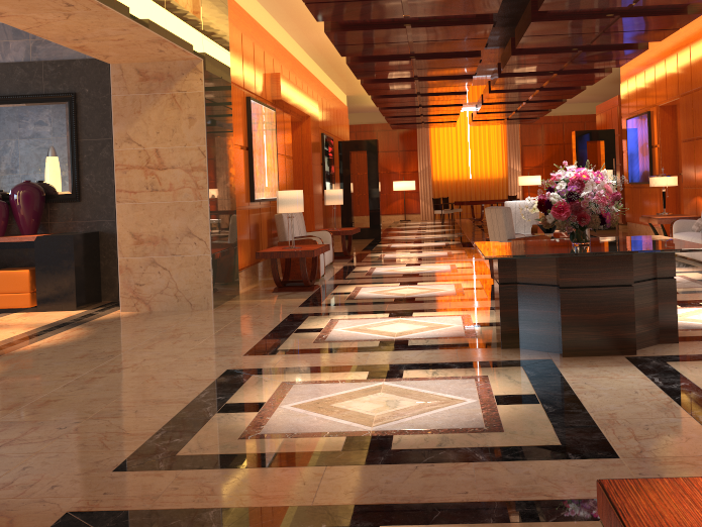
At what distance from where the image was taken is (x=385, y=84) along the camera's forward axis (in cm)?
1720

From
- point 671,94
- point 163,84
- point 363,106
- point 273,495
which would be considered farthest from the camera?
point 363,106

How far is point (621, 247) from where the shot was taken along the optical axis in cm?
638

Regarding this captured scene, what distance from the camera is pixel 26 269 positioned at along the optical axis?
10.6 m

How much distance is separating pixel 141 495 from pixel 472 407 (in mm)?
1952

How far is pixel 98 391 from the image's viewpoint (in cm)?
598

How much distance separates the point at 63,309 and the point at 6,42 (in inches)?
135

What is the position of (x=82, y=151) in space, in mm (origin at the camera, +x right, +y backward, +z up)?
(-3276, -11012, 1369)

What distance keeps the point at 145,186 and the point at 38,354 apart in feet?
9.50

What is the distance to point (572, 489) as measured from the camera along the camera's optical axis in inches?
144

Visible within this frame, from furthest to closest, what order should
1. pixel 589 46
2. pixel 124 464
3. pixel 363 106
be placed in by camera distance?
pixel 363 106 → pixel 589 46 → pixel 124 464

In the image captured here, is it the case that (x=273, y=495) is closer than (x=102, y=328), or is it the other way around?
(x=273, y=495)

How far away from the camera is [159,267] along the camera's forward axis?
32.7ft

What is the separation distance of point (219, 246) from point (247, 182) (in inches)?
83.4

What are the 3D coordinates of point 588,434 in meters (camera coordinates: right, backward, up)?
(1.16, -4.40, -0.83)

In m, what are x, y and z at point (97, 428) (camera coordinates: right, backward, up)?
(-1.37, -5.02, -0.89)

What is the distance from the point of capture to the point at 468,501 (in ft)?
11.8

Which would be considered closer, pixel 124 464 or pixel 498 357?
pixel 124 464

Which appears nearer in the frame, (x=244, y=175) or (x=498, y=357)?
(x=498, y=357)

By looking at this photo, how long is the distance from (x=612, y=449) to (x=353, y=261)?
453 inches

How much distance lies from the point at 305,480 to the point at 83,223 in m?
7.90

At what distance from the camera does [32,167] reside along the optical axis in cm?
1106

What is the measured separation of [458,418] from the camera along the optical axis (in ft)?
15.9
